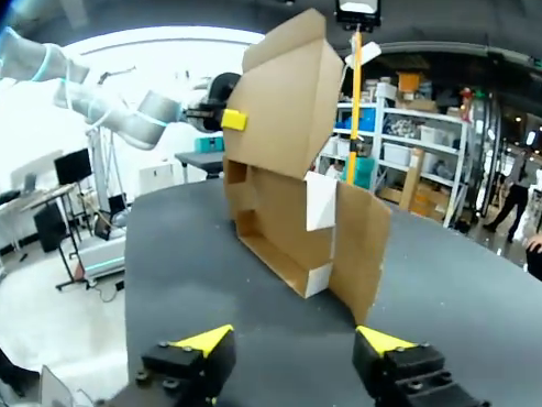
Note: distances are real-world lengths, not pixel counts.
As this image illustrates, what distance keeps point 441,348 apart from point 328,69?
0.305 m

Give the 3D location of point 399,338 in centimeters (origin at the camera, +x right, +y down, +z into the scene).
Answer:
(13.3, 13.5, 18.0)

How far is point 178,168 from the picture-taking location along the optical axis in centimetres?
294.8

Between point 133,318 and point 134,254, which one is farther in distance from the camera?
point 134,254

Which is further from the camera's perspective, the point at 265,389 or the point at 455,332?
the point at 455,332

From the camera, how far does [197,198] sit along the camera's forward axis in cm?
64.2

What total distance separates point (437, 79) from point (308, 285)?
9.641 feet

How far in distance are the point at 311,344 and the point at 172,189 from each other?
2.343ft

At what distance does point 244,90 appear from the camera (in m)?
0.309

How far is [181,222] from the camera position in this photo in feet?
1.551

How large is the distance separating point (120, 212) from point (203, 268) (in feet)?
6.082

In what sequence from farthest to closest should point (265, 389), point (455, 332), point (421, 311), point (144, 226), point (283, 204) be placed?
point (144, 226) > point (283, 204) > point (421, 311) > point (455, 332) > point (265, 389)

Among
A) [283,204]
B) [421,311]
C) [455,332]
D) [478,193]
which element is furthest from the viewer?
[478,193]

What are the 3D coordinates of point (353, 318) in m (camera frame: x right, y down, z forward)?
(0.089, 0.123, 0.216)

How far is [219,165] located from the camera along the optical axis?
143.6 centimetres

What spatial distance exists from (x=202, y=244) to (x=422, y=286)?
1.168ft

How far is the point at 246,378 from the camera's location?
0.149m

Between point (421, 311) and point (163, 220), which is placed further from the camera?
point (163, 220)

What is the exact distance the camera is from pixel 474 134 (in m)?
1.784

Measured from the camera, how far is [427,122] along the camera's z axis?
226.5 cm

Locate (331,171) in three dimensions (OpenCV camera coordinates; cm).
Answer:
(95.1, -53.4, 357.6)

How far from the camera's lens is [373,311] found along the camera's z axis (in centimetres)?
22.3

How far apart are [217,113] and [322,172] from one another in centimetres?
357.1
